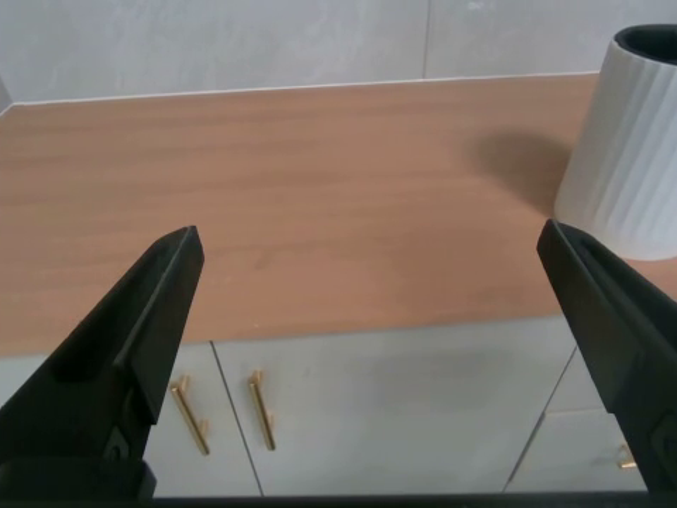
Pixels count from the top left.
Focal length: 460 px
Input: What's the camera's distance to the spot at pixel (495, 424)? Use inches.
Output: 24.0
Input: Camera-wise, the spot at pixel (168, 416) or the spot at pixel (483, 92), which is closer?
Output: spot at pixel (168, 416)
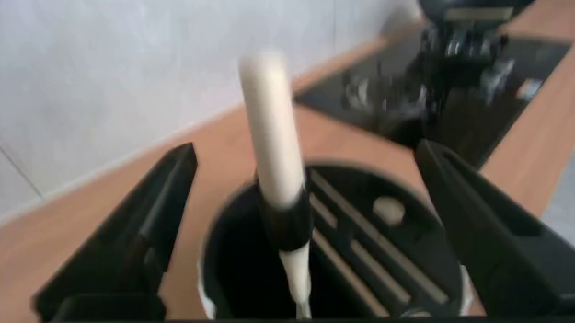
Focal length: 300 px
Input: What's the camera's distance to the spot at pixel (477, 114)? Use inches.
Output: 25.1
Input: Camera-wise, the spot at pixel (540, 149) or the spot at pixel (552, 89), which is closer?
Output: spot at pixel (540, 149)
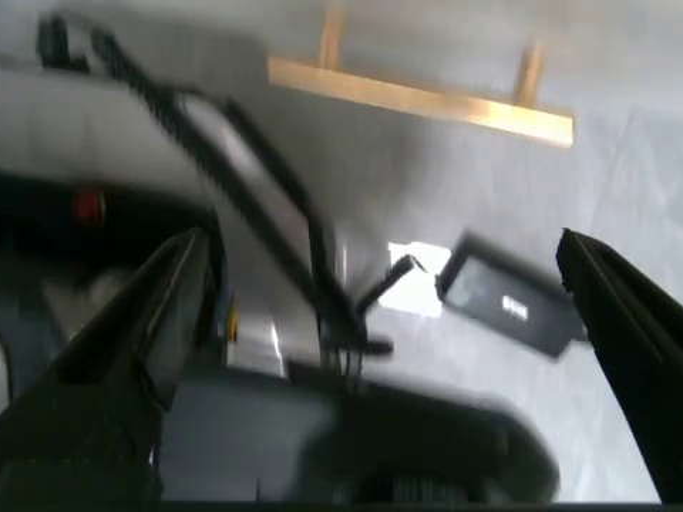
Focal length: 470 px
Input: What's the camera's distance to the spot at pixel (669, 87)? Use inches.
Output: 23.5
